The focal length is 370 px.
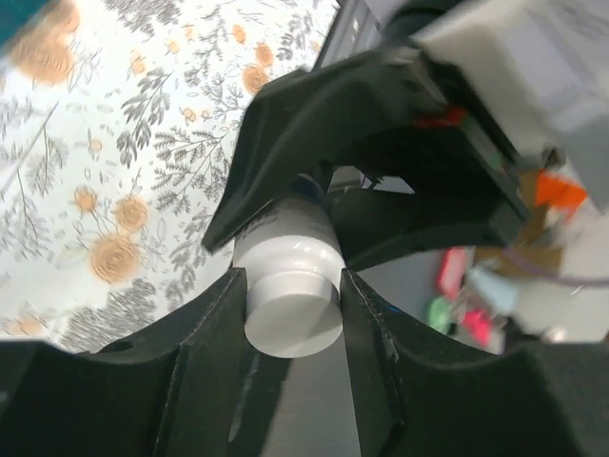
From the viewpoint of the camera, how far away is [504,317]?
3.056 ft

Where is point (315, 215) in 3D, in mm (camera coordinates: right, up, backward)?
(8, 7, -170)

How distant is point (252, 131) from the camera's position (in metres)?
0.19

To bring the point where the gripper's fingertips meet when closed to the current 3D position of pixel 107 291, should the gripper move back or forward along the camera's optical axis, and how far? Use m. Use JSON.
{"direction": "forward", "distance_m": 0.164}

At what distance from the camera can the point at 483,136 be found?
5.01 inches

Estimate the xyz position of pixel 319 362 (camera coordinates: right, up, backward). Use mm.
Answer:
(29, -170, -488)

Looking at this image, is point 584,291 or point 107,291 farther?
point 584,291

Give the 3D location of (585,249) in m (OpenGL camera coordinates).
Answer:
(1.584, -0.099, -2.024)

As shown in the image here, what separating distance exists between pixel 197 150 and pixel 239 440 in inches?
12.11

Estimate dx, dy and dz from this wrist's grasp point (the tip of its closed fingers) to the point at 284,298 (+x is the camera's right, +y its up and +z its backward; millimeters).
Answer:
(-3, -6, 15)

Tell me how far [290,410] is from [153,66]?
40.7cm

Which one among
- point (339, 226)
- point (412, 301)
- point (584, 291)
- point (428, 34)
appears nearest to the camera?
point (428, 34)

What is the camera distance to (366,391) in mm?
98

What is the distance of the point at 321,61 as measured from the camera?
0.53m

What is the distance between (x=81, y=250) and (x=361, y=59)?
0.28 meters

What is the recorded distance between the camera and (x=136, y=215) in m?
0.34

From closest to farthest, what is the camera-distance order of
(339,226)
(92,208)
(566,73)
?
1. (566,73)
2. (339,226)
3. (92,208)

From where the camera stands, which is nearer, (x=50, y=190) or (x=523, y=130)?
(x=523, y=130)

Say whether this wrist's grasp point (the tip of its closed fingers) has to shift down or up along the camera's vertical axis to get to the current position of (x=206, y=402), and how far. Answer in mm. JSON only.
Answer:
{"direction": "down", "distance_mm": 23}

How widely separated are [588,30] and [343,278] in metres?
0.10

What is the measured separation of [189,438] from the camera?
76 millimetres

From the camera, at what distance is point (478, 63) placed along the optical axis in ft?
0.36

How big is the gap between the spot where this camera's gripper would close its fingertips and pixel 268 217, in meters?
0.03

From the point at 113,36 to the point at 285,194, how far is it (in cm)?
27.3

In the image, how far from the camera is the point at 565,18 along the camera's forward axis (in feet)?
0.28

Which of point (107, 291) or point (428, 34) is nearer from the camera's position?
point (428, 34)

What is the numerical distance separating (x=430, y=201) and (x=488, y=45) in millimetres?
77
